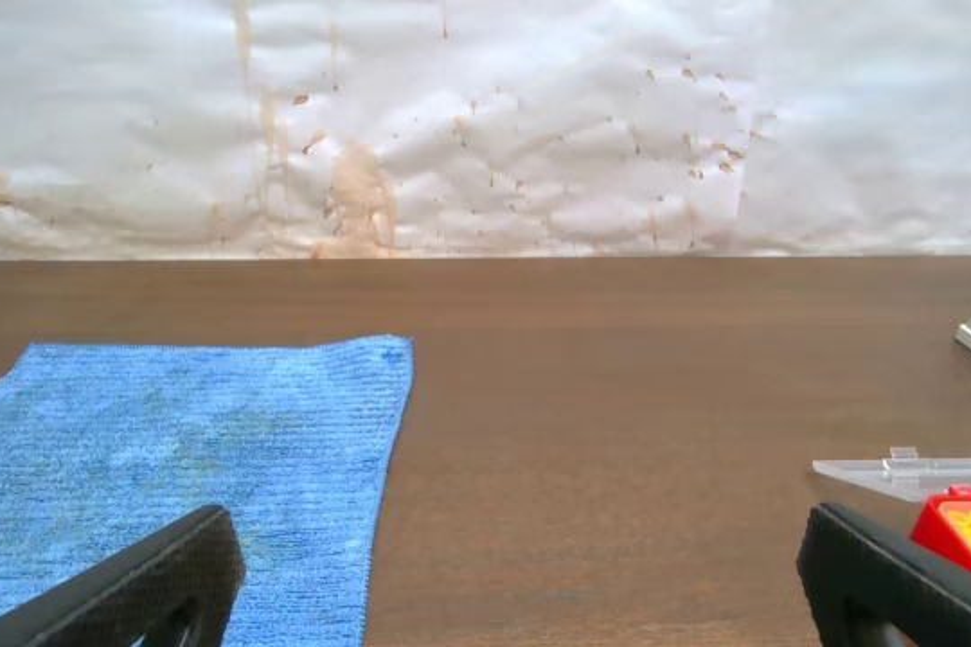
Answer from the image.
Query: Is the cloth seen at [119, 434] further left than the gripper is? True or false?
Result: true
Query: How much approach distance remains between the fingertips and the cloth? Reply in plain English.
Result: About 21.0 centimetres along the axis.
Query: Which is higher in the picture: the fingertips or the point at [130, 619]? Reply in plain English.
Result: In the picture, the fingertips appear higher than the point at [130, 619].
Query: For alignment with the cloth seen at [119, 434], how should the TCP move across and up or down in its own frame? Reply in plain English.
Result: The gripper should go 25.9 centimetres to the left and 15.1 centimetres down.
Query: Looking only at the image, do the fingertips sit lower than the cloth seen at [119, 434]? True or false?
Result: True.
